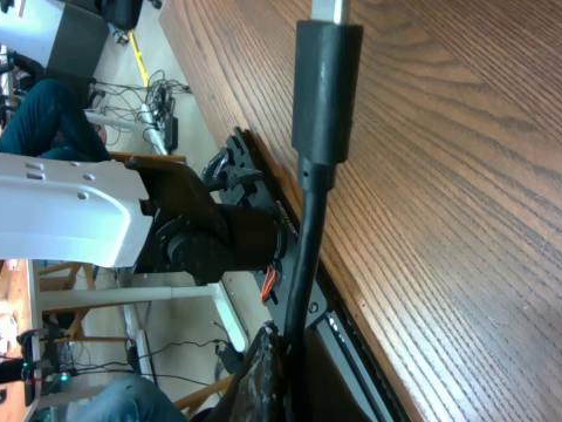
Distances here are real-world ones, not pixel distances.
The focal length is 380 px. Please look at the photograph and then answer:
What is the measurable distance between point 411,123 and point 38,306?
1.43 metres

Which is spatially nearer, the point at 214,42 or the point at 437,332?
the point at 437,332

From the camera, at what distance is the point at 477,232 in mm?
261

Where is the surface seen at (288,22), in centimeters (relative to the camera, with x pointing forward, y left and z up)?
(43.3, -0.9, 21.5)

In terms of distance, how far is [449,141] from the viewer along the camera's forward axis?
0.28m

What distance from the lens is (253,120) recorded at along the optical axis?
465 millimetres

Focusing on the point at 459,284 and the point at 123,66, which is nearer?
the point at 459,284

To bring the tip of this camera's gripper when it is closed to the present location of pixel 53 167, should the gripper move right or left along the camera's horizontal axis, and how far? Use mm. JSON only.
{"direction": "left", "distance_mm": 148}

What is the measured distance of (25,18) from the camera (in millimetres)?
3306

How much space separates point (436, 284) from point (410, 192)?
74 millimetres

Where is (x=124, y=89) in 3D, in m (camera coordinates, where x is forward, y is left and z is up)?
(3.321, 1.340, 1.044)

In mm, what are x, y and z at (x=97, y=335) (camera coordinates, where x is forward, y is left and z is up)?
(2838, 1338, -915)

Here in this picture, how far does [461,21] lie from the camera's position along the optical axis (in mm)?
282

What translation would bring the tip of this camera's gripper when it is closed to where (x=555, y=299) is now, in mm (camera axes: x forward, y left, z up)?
(128, -164, -20)

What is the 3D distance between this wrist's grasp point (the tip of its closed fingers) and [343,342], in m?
0.24

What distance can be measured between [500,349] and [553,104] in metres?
0.16

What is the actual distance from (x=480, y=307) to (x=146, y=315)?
2.64 metres

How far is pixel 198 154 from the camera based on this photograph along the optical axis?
94.14 inches

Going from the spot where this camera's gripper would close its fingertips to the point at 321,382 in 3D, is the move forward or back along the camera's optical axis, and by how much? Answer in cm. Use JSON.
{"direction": "back", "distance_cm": 2.9}

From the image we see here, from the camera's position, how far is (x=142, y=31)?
10.887ft

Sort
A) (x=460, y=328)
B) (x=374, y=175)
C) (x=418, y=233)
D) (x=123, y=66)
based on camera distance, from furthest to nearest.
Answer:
(x=123, y=66) → (x=374, y=175) → (x=418, y=233) → (x=460, y=328)

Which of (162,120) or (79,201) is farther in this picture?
(162,120)

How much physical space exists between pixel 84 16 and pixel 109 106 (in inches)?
33.64

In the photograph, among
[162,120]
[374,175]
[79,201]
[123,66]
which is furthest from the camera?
[123,66]

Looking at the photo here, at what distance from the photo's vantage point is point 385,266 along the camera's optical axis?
0.31m

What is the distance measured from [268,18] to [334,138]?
444 millimetres

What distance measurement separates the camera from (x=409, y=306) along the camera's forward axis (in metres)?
0.29
